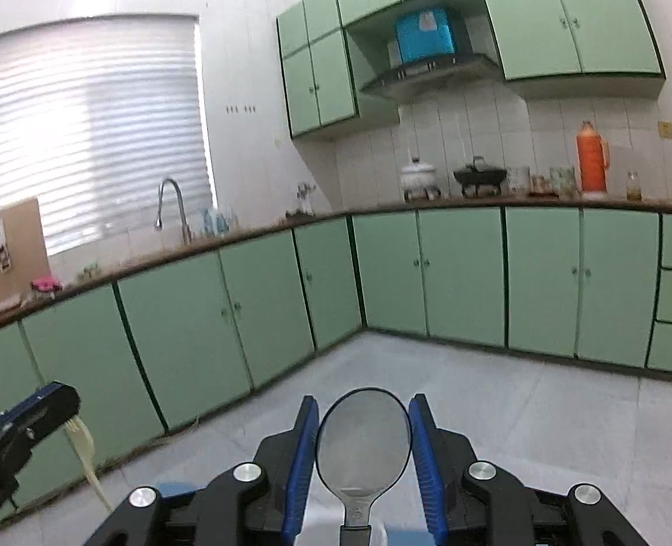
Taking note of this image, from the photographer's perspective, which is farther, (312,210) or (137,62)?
(312,210)

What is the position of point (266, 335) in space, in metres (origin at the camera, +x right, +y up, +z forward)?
(-0.337, -0.298, 1.683)

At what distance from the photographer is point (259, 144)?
2.23 metres

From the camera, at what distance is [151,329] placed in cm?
128.4

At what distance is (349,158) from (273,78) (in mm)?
852

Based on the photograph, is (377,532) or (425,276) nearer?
(377,532)

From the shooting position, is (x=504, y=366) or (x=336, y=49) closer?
(x=504, y=366)

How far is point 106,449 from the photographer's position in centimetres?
110.1

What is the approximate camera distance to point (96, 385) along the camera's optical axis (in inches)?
43.45

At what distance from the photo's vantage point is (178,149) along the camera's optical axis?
183.8cm

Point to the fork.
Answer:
(86, 452)

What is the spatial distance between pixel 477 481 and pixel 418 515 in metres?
1.00

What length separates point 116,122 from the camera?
5.081ft

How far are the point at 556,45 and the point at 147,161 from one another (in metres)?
2.11

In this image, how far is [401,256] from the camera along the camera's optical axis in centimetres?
190.8

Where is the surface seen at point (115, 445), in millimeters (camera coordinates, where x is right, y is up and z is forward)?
(-932, -670, 1136)

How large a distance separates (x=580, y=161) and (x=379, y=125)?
1.45 meters

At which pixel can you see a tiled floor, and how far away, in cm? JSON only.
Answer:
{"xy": [566, 441], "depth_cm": 92.8}

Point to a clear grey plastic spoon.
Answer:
(364,441)

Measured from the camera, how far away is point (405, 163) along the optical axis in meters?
2.33
